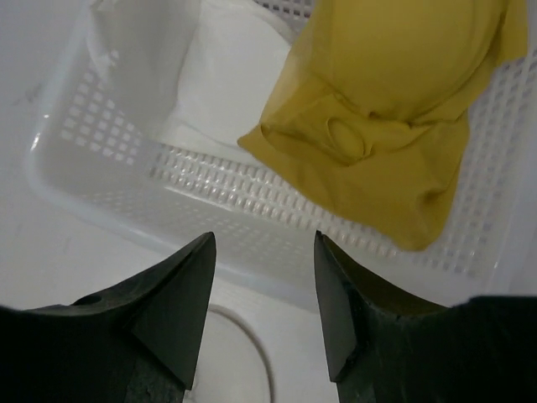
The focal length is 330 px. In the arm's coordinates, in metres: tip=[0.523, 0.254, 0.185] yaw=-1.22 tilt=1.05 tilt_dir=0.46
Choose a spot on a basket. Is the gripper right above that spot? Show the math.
Basket: at (155, 193)
Going straight down, the gripper lands at: (298, 247)
Offset right in the image ≈ -0.139 m
Offset up in the image ≈ 0.052 m
Image right, in the arm's axes = (cos(yaw), sin(yaw)) = (cos(-1.22), sin(-1.22)) = (0.344, -0.939)
Image up, in the arm's axes = (-sin(yaw), cos(yaw)) = (0.939, 0.344)
Move = offset right · image right + offset up · image up = -0.139 · (0.344, -0.939) + 0.052 · (0.939, 0.344) = (0.001, 0.148) m
Target = tip + move = (0.523, 0.254) + (0.001, 0.148) = (0.524, 0.402) m
Distance to move = √(0.001² + 0.148²) = 0.148 m
Lined up (within 0.02 m)? 0.148 ≥ 0.02, so no
